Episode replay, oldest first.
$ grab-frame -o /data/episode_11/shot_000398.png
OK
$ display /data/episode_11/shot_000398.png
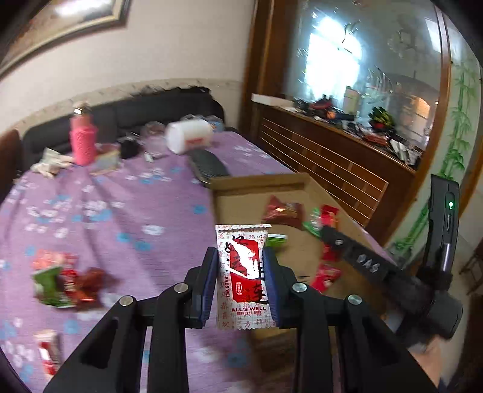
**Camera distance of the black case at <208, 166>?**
That's 0.369 metres.

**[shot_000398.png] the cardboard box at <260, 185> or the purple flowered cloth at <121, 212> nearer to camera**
The purple flowered cloth is closer.

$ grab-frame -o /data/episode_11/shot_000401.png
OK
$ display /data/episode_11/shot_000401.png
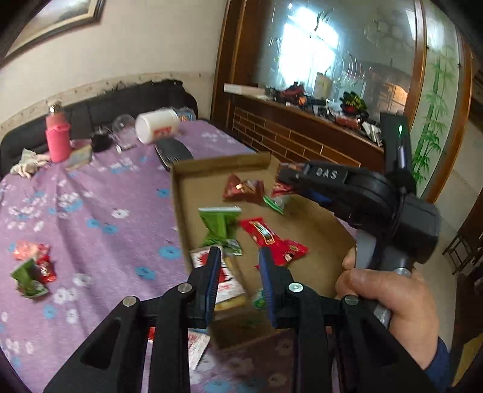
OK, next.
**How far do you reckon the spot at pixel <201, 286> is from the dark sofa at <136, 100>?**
Somewhere around 1.555 metres.

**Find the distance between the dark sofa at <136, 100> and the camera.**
1.119 metres from the camera.

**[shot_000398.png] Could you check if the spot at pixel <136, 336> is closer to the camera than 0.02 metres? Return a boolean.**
false

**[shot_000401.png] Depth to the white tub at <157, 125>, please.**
Its depth is about 0.432 metres.

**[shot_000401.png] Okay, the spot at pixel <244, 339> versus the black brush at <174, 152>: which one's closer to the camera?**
The spot at pixel <244, 339>, I think.

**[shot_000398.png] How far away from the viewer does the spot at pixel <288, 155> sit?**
I'd say 1.123 metres.

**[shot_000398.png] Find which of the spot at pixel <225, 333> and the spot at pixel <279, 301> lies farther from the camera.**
My answer is the spot at pixel <225, 333>.

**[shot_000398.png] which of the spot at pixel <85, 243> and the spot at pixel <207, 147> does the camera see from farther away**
The spot at pixel <207, 147> lies farther out.

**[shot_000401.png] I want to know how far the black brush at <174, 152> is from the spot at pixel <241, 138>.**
It's about 1.016 metres.

